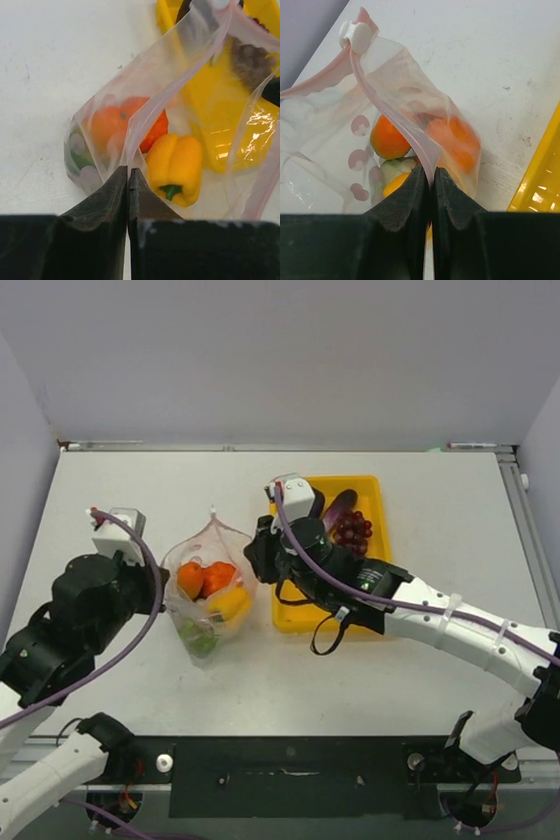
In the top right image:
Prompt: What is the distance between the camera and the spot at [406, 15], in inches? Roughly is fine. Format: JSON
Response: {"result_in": 21}

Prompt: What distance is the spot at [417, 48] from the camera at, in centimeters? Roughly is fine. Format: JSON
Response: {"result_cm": 51}

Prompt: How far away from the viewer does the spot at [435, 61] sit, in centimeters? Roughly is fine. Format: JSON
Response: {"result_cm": 48}

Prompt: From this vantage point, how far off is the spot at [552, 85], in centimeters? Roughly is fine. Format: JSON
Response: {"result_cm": 39}

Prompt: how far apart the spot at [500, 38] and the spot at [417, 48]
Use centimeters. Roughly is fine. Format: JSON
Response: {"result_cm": 16}

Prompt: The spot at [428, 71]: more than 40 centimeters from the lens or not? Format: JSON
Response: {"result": true}

